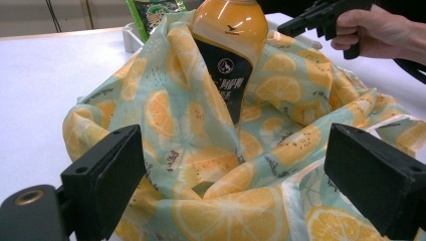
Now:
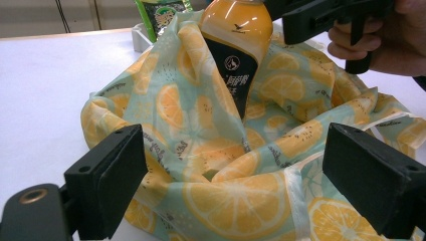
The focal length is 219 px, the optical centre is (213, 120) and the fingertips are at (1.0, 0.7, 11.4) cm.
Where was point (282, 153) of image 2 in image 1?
[280, 162]
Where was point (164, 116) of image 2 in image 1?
[153, 125]
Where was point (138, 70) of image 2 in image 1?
[125, 75]
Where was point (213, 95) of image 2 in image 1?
[204, 102]
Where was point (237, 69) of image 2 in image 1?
[231, 72]
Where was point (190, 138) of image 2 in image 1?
[181, 146]
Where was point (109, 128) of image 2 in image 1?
[91, 140]
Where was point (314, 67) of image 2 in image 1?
[312, 68]
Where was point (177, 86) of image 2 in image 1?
[167, 92]
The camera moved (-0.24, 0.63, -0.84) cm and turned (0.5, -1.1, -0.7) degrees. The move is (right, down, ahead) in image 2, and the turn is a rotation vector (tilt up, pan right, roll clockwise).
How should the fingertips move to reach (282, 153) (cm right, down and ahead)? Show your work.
In image 1: (280, 162)
Lens distortion: small
With the camera's turn undone = (280, 162) rotated by (-0.5, 1.1, 0.7) degrees = (284, 165)
Shift in y = 165 − 153 = 12 px
Pixels from centre = 165 − 120 = 45 px
Depth = (focal length × move down − pixels from centre × move ahead) / shift = (219 × 0.63 − 45 × (-0.84)) / 12 = (137.97 − (-37.8)) / 12 = 175.77 / 12 = 14.6 cm
Right of the camera = (x − centre x) × depth / focal length = (282 − 213) × 14.6 / 219 = 4.6 cm
Down from the camera = (y − centre y) × depth / focal length = (153 − 120) × 14.6 / 219 = 2.2 cm
Offset = (right, down, depth) − fingertips = (4.6, 2.2, 14.6) − (1.0, 0.7, 11.4) = (3.6, 1.5, 3.2) cm
Between the fingers? no
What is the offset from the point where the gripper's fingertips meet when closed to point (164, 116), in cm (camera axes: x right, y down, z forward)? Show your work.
In image 1: (153, 125)
Lens distortion: small
With the camera's turn undone = (153, 125) rotated by (-0.5, 1.1, 0.7) degrees = (157, 126)
Shift in y = 126 − 116 = 10 px
Pixels from centre = 126 − 120 = 6 px
Depth = (focal length × move down − pixels from centre × move ahead) / shift = (219 × 0.63 − 6 × (-0.84)) / 10 = (137.97 − (-5.04)) / 10 = 143.01 / 10 = 14.3 cm
Right of the camera = (x − centre x) × depth / focal length = (164 − 213) × 14.3 / 219 = -3.2 cm
Down from the camera = (y − centre y) × depth / focal length = (116 − 120) × 14.3 / 219 = -0.3 cm
Offset = (right, down, depth) − fingertips = (-3.2, -0.3, 14.3) − (1.0, 0.7, 11.4) = (-4.2, -1.0, 2.9) cm
Between the fingers? no
